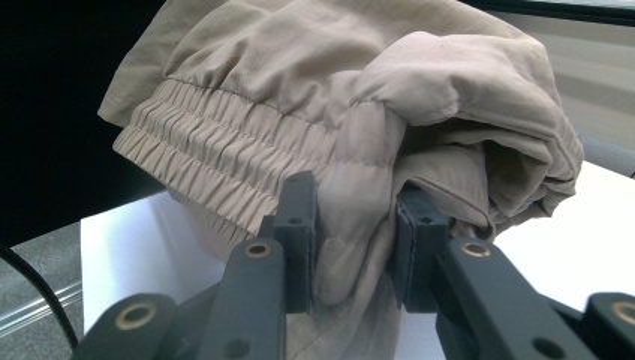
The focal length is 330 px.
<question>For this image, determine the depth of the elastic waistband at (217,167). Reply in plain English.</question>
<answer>The elastic waistband at (217,167) is at a depth of 0.162 meters.</answer>
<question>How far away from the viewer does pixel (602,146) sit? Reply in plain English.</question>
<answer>The distance between the lens and pixel (602,146) is 1.201 meters.</answer>
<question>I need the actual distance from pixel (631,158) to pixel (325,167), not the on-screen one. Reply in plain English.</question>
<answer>The straight-line distance between pixel (631,158) and pixel (325,167) is 1.481 meters.</answer>
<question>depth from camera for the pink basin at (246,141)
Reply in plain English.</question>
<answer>The camera can't see the pink basin from here.</answer>
